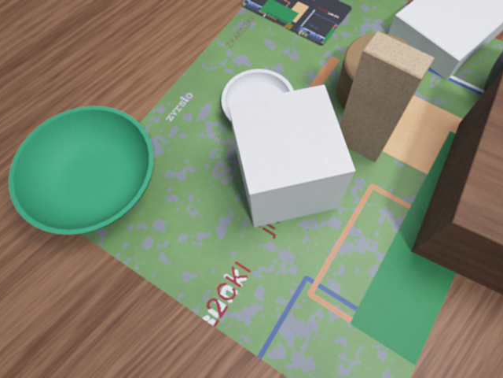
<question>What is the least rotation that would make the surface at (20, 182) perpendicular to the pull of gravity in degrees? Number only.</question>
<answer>68</answer>
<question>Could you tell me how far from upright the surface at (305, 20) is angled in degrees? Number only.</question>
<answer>90</answer>
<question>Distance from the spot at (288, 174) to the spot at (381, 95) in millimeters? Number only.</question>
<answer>72</answer>
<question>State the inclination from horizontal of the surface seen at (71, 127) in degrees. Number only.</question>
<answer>58</answer>
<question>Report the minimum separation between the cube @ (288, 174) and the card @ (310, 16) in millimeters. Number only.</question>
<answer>89</answer>
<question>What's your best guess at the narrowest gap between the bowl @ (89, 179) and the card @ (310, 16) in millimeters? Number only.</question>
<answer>154</answer>
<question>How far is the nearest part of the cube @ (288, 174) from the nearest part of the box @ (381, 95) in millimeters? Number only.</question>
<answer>14</answer>
